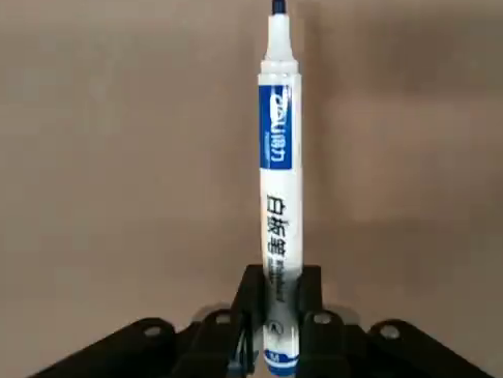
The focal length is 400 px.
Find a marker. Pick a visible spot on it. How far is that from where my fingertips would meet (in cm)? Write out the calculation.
Where the fingertips would meet: at (284, 287), depth ≈ 15.6 cm
Marker: at (280, 183), depth ≈ 13.3 cm
Ahead = object depth − fingertip depth = 13.3 − 15.6 = -2.3 cm
Right of the fingertips ≈ 0.0 cm
Down from the fingertips ≈ -4.2 cm
Straight-line distance = √(ahead² + right² + down²) = √((-2.3)² + 0.0² + (-4.2)²) = 4.8 cm
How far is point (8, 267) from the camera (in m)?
0.21
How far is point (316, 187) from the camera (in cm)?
17.3
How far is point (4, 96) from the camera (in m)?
0.18
